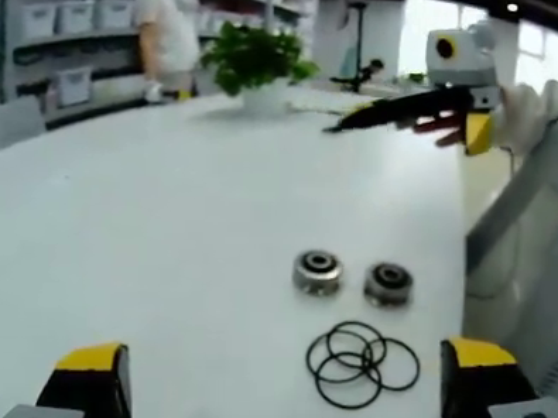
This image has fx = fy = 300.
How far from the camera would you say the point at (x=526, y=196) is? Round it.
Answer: In this image, the depth of the point at (x=526, y=196) is roughly 10 in.
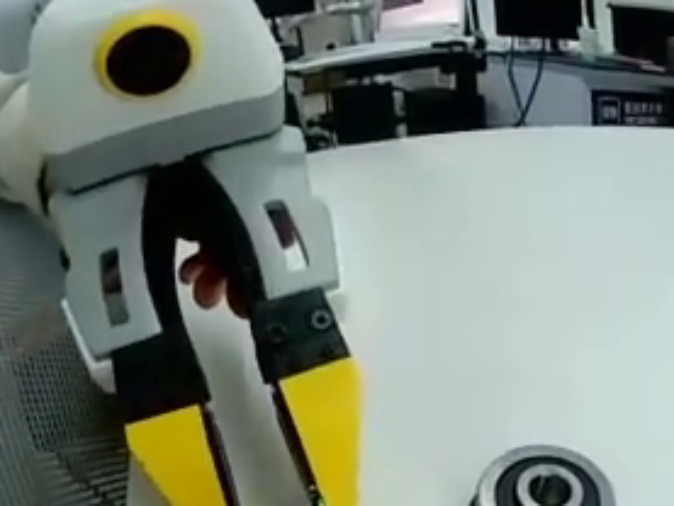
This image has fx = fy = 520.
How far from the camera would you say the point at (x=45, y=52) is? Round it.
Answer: In this image, the depth of the point at (x=45, y=52) is roughly 4 in.
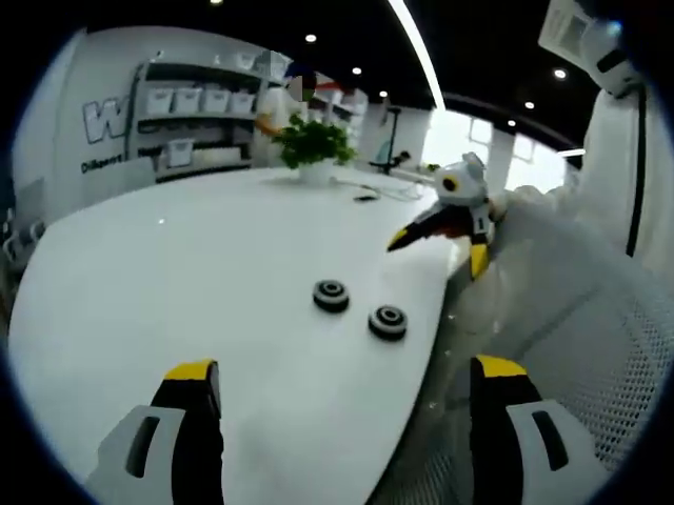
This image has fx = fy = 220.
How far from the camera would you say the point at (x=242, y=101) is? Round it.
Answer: In this image, the depth of the point at (x=242, y=101) is roughly 68 in.
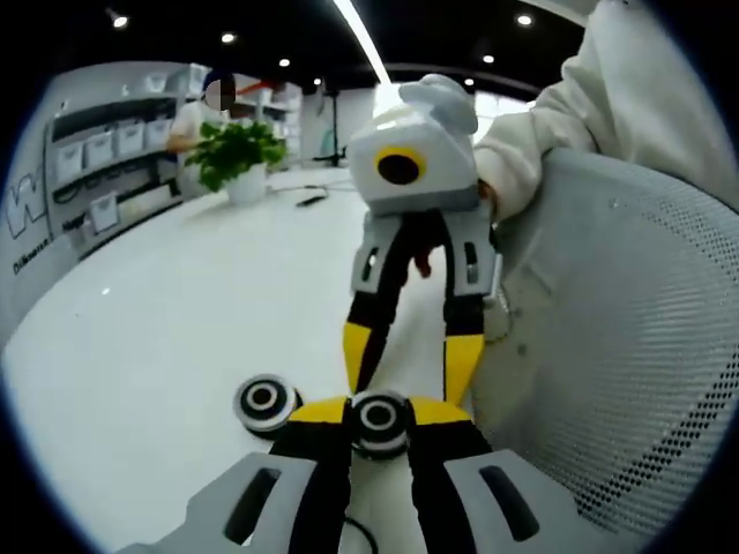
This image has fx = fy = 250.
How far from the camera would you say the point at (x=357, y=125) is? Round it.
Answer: In this image, the depth of the point at (x=357, y=125) is roughly 154 in.
